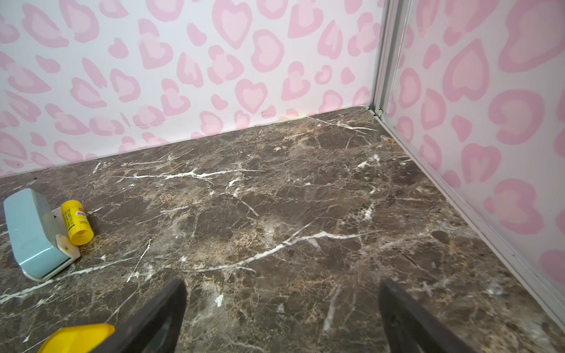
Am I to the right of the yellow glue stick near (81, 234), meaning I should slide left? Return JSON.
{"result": true}
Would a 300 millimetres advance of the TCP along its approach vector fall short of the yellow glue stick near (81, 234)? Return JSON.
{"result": false}
